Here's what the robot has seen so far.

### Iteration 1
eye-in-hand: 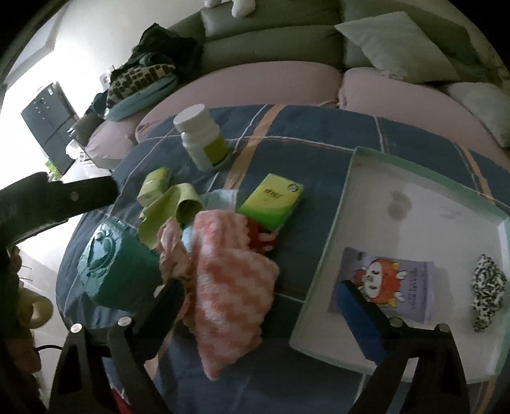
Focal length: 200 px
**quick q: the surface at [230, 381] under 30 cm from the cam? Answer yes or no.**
Yes

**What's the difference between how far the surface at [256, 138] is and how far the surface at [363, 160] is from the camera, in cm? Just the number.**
8.3


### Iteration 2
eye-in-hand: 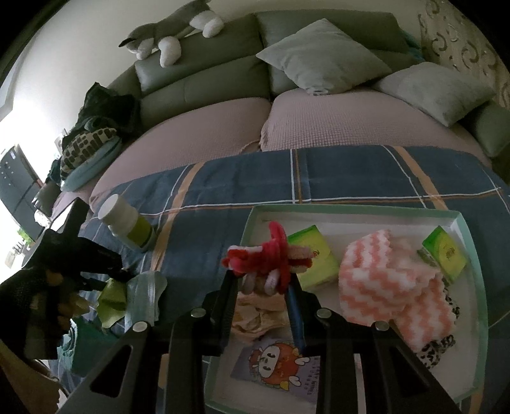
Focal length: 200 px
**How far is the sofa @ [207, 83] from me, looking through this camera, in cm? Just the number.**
72.0

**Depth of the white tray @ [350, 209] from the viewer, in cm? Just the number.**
21.0

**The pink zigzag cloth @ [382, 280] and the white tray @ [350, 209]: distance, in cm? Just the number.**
10.7

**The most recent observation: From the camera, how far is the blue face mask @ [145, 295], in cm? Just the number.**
20.7


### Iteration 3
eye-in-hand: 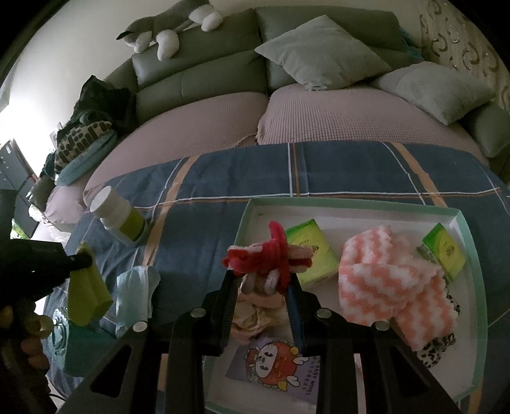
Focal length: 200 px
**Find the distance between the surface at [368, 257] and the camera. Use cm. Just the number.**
15.1


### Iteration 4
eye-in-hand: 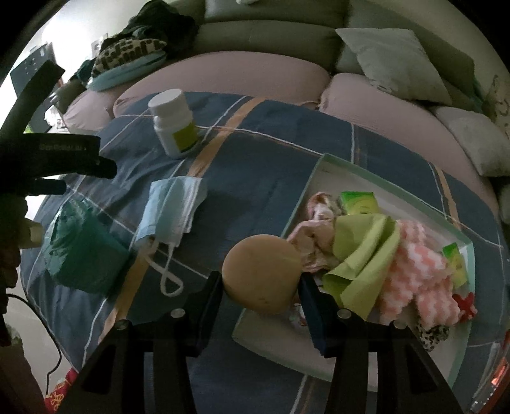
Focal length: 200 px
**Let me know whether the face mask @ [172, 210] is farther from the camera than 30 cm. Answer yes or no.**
No

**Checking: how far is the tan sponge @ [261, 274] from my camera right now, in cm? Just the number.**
10.8

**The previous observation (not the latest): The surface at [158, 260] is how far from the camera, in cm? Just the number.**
23.8

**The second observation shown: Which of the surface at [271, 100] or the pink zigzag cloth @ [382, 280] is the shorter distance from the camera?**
pink zigzag cloth @ [382, 280]

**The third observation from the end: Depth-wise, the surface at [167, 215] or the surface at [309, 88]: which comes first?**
surface at [167, 215]

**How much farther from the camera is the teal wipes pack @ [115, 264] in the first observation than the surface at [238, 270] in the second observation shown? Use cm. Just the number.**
2.5

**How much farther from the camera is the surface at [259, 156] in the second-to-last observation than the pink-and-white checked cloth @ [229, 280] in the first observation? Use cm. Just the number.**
20.1

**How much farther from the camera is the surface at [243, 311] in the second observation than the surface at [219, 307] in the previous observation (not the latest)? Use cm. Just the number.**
7.7

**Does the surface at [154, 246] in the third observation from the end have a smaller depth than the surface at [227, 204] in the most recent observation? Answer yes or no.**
No

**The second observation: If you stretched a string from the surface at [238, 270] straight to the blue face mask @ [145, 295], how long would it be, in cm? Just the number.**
17.6

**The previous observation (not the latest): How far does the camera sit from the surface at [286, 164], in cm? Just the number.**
30.0

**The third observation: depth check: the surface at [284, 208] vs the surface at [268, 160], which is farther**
surface at [268, 160]

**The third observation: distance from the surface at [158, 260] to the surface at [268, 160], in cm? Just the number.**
23.4

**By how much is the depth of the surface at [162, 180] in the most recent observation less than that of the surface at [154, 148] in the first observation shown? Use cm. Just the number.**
13.3

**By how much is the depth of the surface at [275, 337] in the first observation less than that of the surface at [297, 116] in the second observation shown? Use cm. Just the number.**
31.8

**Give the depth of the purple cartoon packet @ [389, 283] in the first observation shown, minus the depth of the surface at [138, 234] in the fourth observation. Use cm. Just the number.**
-5.1

